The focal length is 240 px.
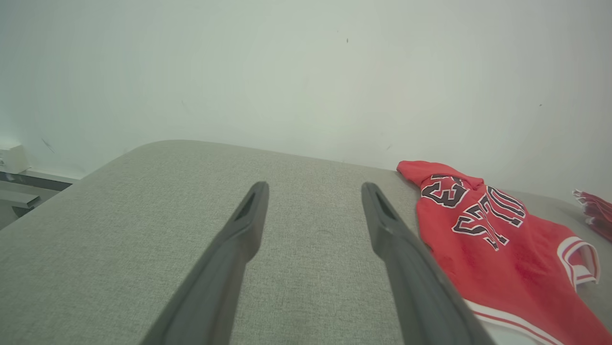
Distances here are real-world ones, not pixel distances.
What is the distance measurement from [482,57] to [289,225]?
636mm

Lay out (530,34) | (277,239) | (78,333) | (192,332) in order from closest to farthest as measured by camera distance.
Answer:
(192,332)
(78,333)
(277,239)
(530,34)

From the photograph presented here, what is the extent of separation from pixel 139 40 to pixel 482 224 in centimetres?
77.2

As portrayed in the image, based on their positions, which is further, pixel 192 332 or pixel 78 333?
pixel 78 333

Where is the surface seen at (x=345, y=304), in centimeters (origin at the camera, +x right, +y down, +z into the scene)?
(3.7, 12.4, 20.7)

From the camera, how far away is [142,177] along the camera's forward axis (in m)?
0.337

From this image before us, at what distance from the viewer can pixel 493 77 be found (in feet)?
1.882

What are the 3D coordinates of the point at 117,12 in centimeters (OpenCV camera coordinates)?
(-44.0, -36.3, 52.0)

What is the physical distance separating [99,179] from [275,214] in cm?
26.6

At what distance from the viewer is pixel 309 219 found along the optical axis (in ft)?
0.956

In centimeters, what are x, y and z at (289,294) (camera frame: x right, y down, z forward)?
(-1.3, 11.6, 20.8)

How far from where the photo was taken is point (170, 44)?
1.809 ft

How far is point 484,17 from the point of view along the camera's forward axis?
1.701 ft

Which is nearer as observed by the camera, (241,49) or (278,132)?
(241,49)

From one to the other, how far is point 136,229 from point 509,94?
2.768ft

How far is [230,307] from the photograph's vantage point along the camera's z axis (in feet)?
0.213

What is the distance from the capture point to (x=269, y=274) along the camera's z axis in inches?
8.73

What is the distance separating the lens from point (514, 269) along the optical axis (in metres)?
0.241

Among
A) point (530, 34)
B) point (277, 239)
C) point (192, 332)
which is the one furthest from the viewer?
point (530, 34)

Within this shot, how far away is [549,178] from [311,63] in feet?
2.678

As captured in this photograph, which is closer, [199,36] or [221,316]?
[221,316]

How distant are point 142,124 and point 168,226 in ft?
1.691

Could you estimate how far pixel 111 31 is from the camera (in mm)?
538
